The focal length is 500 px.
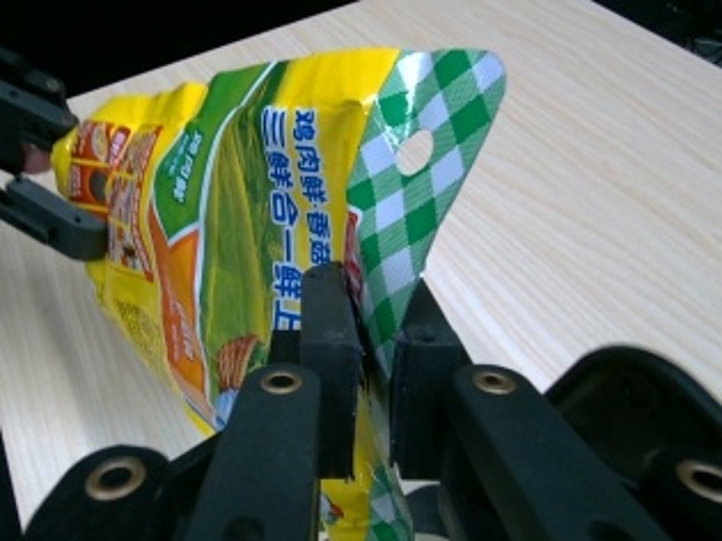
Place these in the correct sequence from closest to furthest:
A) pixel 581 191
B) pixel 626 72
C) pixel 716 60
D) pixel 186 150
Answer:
pixel 186 150 → pixel 581 191 → pixel 626 72 → pixel 716 60

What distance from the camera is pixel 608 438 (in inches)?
4.55

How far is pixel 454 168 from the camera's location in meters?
0.080

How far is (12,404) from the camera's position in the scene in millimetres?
250

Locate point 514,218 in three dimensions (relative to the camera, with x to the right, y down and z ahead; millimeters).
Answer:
(101, -34, 342)

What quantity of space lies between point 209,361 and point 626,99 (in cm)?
40.4

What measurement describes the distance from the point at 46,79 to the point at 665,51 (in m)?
0.492

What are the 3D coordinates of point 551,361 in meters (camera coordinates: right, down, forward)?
(0.103, 0.050, 0.284)

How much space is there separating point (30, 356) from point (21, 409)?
3.2cm

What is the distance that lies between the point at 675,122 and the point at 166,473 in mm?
460

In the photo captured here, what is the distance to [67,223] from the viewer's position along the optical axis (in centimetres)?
17.4

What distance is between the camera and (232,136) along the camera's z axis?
0.124 m

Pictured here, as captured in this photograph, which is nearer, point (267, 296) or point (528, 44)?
point (267, 296)

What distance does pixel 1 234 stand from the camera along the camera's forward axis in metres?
0.316

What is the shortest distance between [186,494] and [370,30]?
1.584ft

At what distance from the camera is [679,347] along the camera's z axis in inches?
11.54

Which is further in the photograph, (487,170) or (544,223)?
(487,170)

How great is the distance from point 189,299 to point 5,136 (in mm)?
134

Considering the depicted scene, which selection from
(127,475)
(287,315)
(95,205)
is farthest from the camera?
(95,205)

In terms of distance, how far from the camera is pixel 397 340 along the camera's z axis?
8.2cm

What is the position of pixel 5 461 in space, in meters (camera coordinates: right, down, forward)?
(-0.245, 0.132, 0.316)

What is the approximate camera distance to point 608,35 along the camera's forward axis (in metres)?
0.477

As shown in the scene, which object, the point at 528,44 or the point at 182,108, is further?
the point at 528,44
